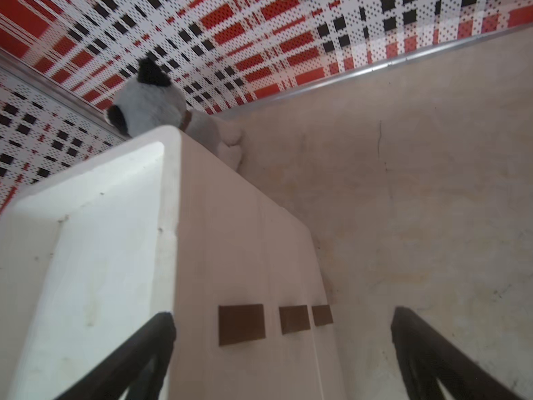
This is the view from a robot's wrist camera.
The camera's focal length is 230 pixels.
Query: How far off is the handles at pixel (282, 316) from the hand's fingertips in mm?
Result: 113 millimetres
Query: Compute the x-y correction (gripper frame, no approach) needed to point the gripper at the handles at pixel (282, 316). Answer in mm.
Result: right 1 millimetre, down 86 millimetres
